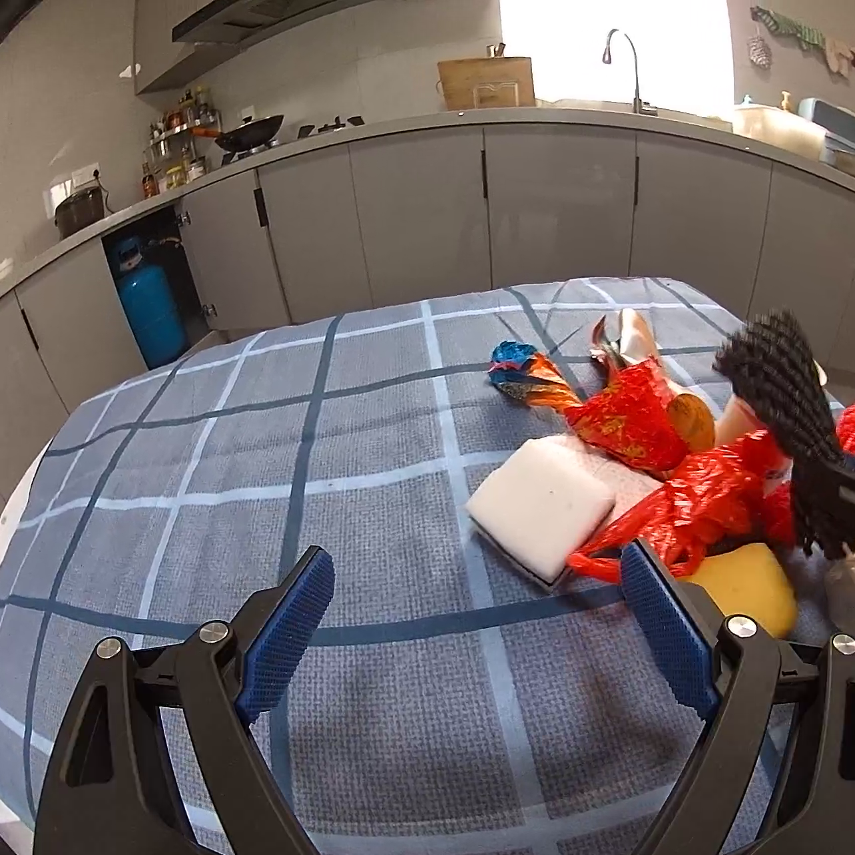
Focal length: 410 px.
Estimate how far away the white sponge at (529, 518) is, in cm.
19.8
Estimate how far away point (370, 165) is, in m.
1.035
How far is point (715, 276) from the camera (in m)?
1.028
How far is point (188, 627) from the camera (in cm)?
17.1
